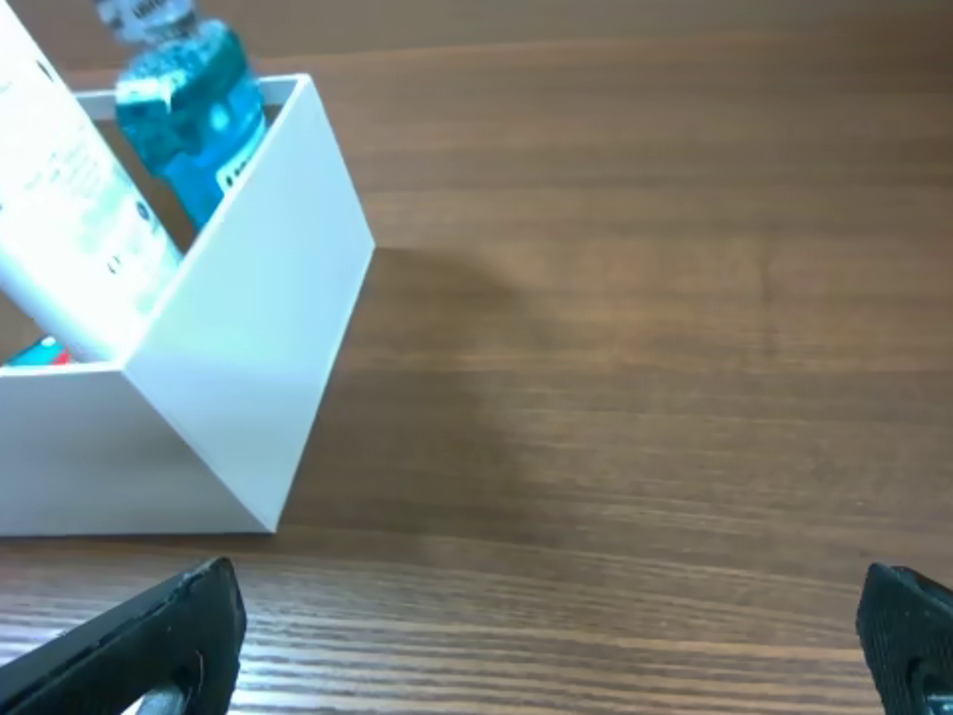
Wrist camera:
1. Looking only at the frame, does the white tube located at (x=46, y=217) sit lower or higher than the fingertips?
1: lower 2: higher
2: higher
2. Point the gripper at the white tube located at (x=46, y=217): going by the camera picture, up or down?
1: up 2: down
1: up
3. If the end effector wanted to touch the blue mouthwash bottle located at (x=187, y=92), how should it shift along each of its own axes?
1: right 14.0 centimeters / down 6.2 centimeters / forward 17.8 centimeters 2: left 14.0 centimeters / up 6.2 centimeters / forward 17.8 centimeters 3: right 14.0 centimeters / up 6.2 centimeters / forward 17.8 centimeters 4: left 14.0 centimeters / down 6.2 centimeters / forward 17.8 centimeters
2: left 14.0 centimeters / up 6.2 centimeters / forward 17.8 centimeters
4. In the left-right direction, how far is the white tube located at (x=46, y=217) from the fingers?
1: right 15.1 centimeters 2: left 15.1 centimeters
2: left 15.1 centimeters
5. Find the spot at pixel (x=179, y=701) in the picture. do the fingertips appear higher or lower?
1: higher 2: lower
1: higher
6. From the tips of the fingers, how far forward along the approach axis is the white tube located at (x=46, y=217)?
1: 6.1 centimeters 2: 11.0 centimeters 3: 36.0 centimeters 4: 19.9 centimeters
2: 11.0 centimeters
